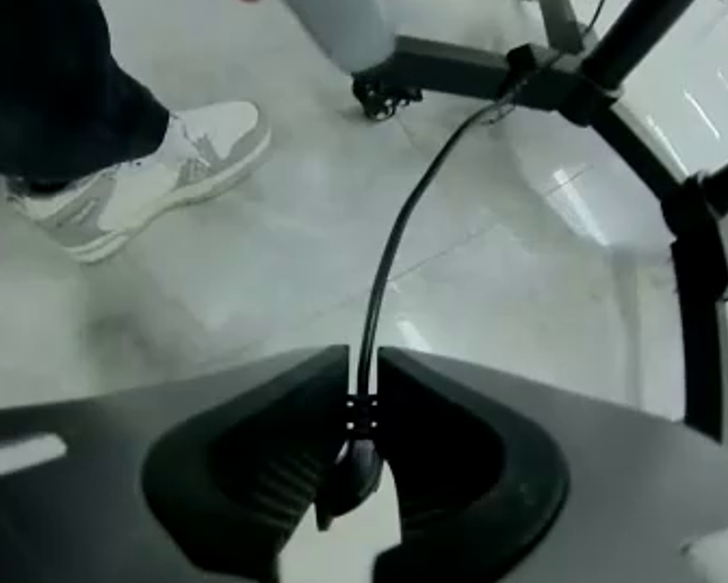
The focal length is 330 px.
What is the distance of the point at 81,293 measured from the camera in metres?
0.279

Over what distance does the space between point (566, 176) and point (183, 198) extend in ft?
1.569

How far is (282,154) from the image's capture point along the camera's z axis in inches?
13.07

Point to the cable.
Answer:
(386, 261)

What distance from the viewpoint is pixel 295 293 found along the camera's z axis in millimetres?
317

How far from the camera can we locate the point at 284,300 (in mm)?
315

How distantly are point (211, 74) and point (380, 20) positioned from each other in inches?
14.69

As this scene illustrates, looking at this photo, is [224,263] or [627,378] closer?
[224,263]

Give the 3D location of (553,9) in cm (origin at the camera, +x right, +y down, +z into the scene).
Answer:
(29.8, -40.3, 32.7)

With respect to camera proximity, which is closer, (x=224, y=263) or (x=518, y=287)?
(x=224, y=263)

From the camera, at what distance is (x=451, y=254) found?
0.346 m

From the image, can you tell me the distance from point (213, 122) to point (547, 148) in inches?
16.81

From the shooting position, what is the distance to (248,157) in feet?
0.972

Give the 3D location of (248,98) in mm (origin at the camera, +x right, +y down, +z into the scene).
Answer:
(-145, -226, 333)

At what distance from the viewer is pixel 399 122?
36.0 cm

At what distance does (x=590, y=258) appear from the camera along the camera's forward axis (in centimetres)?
37.0

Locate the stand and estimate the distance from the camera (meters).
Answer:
(612, 83), 0.247 meters

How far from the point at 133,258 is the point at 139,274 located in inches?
0.71
